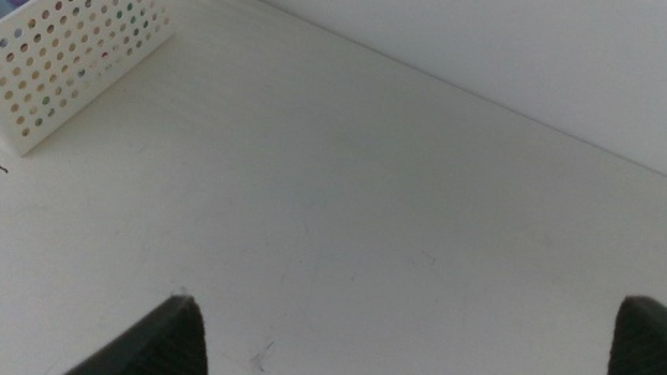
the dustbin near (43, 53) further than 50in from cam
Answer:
No.
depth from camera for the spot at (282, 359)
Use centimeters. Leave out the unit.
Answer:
52.4
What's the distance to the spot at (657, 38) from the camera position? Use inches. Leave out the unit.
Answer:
21.6
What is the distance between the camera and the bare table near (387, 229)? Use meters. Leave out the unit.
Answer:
0.605
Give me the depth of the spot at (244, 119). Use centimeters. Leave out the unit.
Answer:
68.8
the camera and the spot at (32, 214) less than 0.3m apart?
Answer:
No.
